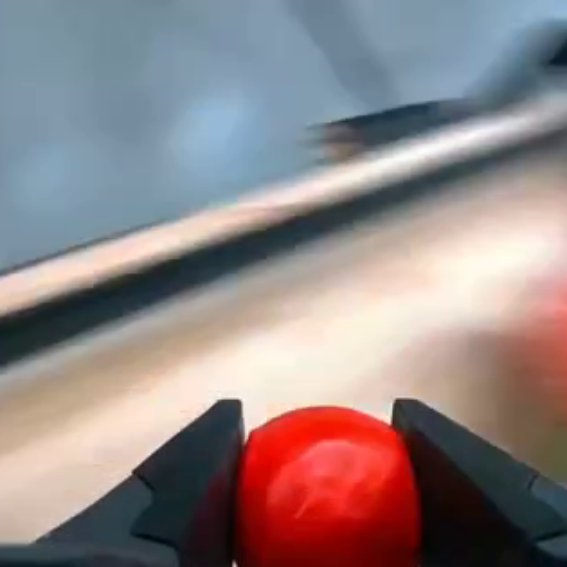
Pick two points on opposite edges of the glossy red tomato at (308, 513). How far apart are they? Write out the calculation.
Physical span ≈ 2.7 cm
Opposite edges: (236, 513), (418, 513)
Span in pixels = 418 − 236 = 182 px
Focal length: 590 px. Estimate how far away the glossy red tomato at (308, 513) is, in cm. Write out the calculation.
Depth = focal length × physical span ÷ span in pixels = 590 × 2.7 ÷ 182 = 8.8 cm
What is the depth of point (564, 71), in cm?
48.1
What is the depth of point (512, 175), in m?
0.396
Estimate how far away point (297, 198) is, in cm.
32.8
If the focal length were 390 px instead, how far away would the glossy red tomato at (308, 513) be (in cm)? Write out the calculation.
Depth = focal length × physical span ÷ span in pixels = 390 × 2.7 ÷ 182 = 5.8 cm
